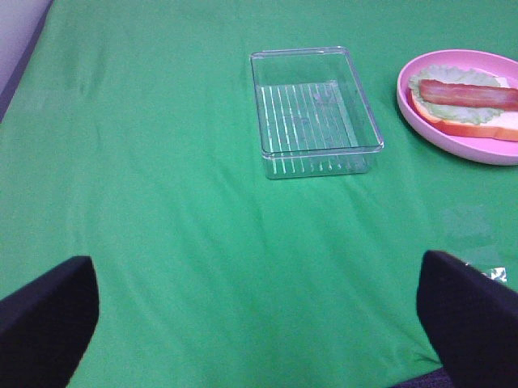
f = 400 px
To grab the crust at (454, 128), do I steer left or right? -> right
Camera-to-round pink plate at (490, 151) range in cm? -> 45.0
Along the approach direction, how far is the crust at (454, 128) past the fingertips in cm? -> 37.0
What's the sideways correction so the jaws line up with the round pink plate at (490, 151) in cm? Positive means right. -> 26.4
